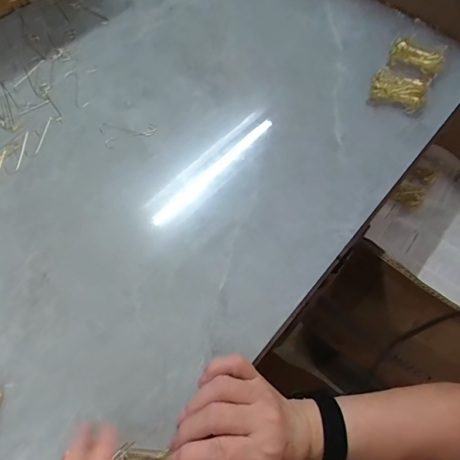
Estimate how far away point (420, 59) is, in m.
0.506
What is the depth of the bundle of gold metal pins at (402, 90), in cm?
49.5
